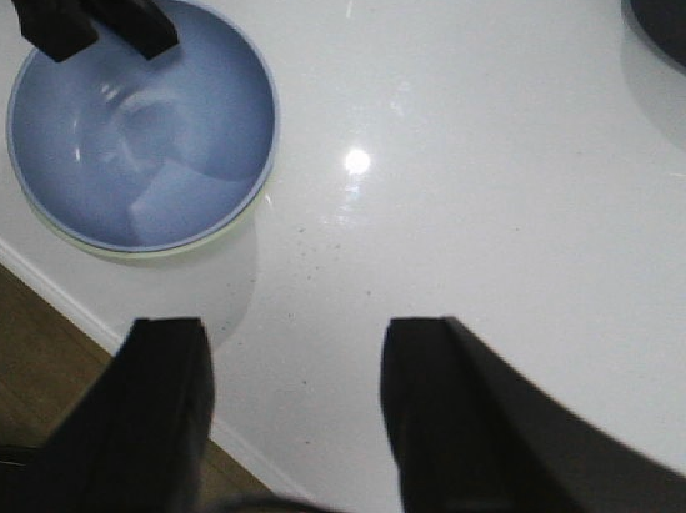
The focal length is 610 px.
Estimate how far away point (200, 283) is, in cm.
35.0
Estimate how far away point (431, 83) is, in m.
0.424
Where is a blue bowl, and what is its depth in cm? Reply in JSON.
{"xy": [140, 156], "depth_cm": 36.1}
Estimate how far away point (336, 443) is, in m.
0.312
